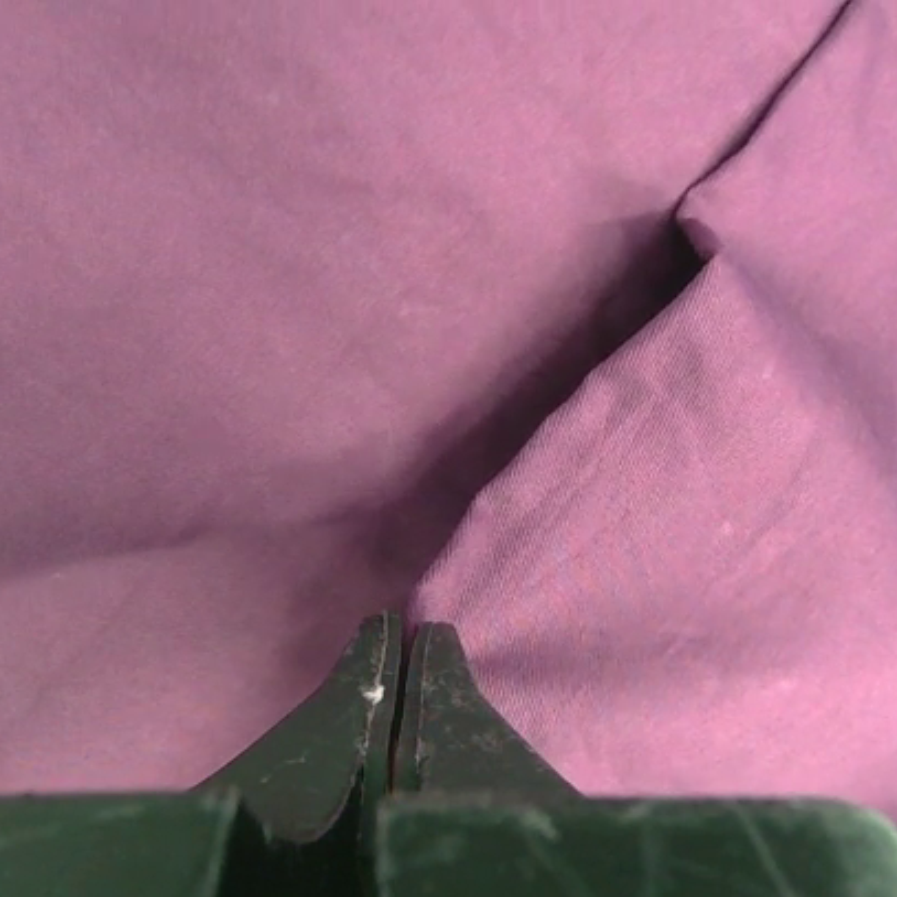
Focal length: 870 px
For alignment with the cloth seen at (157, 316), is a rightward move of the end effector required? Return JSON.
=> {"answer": false}
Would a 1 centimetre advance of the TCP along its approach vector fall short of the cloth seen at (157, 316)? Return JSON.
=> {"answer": true}
